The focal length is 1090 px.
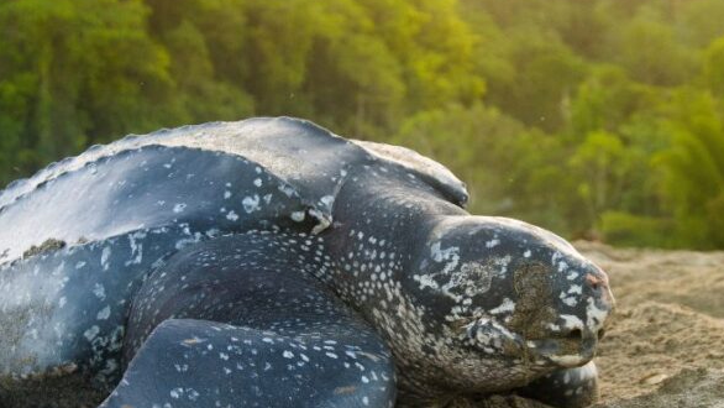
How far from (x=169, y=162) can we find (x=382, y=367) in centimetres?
96

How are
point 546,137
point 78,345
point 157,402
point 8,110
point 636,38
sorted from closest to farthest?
1. point 157,402
2. point 78,345
3. point 8,110
4. point 546,137
5. point 636,38

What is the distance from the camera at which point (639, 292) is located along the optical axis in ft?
18.0

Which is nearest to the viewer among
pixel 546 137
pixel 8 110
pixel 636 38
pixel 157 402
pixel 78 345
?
pixel 157 402

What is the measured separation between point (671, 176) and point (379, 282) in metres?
31.8

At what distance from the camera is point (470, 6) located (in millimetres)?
49021

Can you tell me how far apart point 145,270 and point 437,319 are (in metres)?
0.78

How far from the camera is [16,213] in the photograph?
3.45 metres

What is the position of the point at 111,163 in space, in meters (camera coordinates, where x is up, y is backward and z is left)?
(0.12, -3.24, 0.72)

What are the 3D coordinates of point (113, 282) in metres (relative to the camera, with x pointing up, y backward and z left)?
(-0.20, -2.86, 0.64)

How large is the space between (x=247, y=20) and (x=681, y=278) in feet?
83.7

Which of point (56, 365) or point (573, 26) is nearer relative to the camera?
point (56, 365)

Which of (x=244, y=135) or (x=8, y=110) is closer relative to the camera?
(x=244, y=135)

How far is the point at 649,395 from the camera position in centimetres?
301

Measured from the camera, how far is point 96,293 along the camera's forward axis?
2852 mm

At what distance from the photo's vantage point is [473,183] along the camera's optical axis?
105ft

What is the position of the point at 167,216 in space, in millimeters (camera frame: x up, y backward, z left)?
(-35, -2934, 513)

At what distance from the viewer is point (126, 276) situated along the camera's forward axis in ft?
9.41

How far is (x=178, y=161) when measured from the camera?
3.08 m

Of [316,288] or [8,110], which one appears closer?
[316,288]

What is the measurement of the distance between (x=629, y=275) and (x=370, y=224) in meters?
3.79

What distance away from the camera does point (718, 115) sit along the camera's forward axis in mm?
39603

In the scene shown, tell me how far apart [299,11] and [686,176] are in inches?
504
